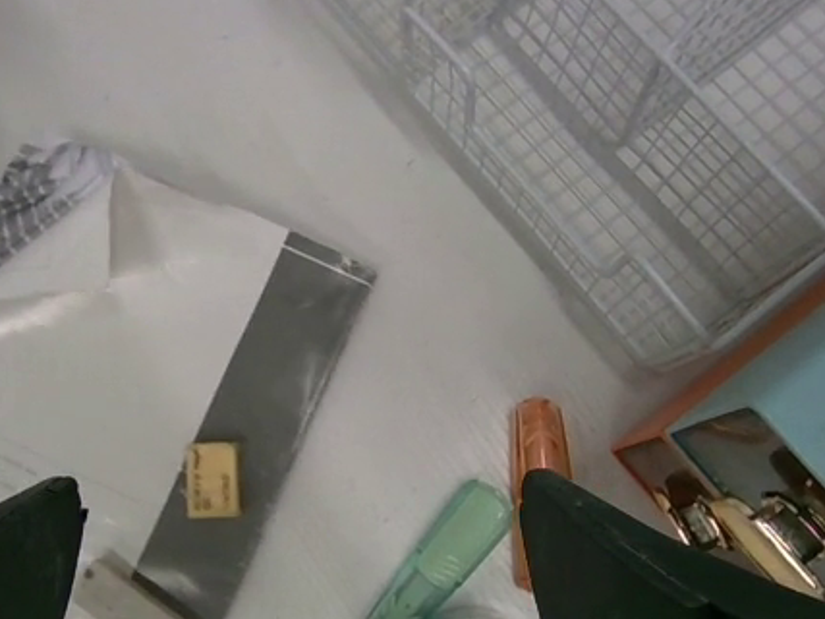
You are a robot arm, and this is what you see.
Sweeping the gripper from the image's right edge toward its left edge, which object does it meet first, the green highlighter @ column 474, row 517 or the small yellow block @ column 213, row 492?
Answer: The green highlighter.
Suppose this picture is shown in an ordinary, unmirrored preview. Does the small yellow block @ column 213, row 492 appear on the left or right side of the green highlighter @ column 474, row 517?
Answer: Left.
